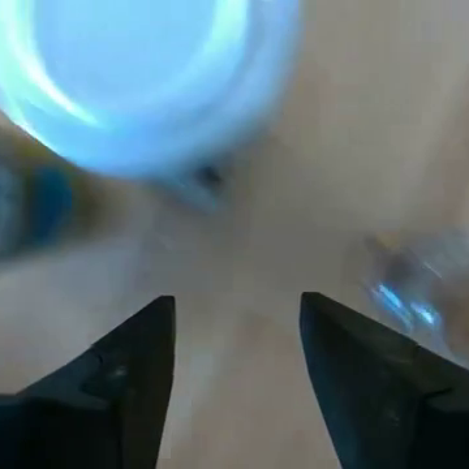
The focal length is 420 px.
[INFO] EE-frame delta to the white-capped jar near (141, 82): left 1.7 centimetres, up 5.6 centimetres and back 3.4 centimetres
